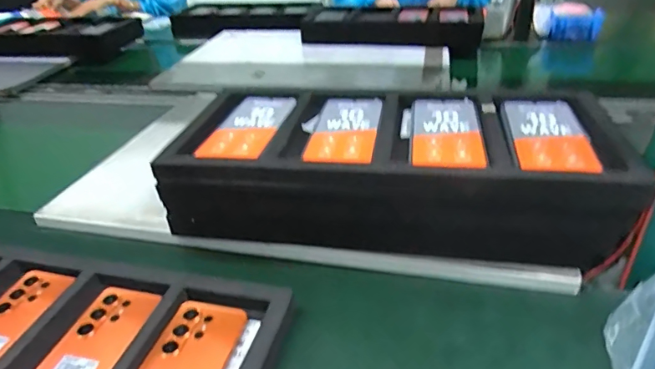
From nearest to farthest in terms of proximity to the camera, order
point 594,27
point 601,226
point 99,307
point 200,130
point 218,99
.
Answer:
point 601,226
point 99,307
point 200,130
point 218,99
point 594,27

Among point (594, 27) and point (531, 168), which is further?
point (594, 27)

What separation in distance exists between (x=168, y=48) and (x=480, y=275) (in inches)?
54.30

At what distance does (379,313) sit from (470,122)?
0.792ft

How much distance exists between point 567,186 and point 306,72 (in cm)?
84.0

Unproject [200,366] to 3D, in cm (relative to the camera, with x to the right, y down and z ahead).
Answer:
(-11.8, 16.8, 43.0)

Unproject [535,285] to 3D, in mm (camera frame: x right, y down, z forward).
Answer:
(220, 108, 494)

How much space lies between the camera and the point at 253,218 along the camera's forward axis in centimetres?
53.9

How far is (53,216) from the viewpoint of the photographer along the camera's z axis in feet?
2.11

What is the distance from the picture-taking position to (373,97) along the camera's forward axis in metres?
0.62

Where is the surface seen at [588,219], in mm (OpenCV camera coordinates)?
(245, 33, 437)

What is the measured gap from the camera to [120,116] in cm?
112.3

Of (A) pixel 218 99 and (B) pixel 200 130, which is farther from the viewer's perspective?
(A) pixel 218 99

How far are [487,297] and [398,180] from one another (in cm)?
16.2

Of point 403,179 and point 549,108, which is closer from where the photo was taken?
point 403,179

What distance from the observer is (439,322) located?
18.57 inches

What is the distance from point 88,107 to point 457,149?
0.94m

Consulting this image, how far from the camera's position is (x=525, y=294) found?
499 millimetres

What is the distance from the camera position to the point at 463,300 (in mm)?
492

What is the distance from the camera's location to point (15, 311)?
50.8 centimetres

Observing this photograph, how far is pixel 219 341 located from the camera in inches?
17.86

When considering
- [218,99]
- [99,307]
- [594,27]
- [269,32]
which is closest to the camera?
[99,307]

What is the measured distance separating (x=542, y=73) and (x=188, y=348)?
48.05 inches
